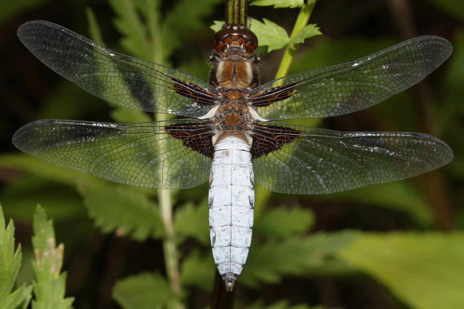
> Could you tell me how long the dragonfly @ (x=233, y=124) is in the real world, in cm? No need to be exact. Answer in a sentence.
I'd put the dragonfly @ (x=233, y=124) at 7 centimetres.
